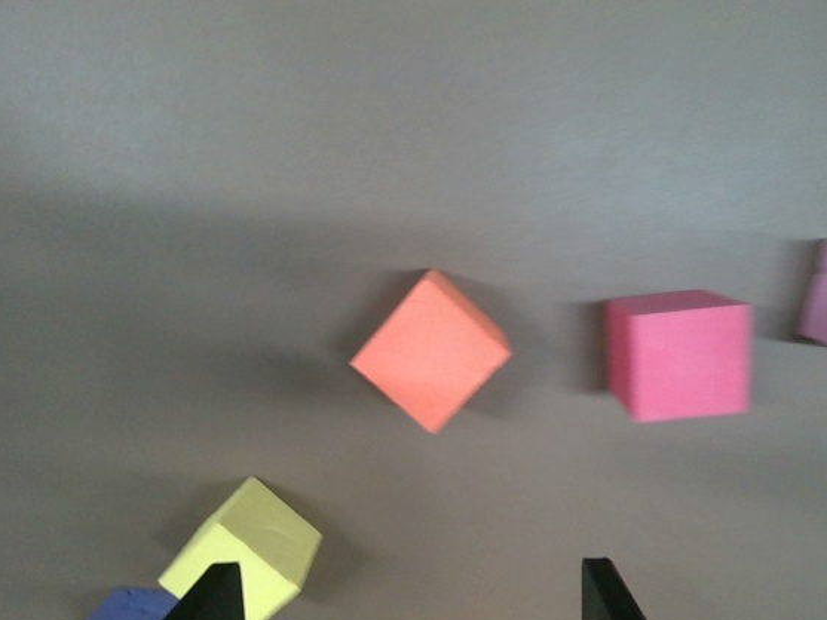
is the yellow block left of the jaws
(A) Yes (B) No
A
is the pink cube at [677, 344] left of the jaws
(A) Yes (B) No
B
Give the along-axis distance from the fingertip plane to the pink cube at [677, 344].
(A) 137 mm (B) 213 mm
A
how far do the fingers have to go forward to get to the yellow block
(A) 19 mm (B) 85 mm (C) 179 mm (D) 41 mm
C
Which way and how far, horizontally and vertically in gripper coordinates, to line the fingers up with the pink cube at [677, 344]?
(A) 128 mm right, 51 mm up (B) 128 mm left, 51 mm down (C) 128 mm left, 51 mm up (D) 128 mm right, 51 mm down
A
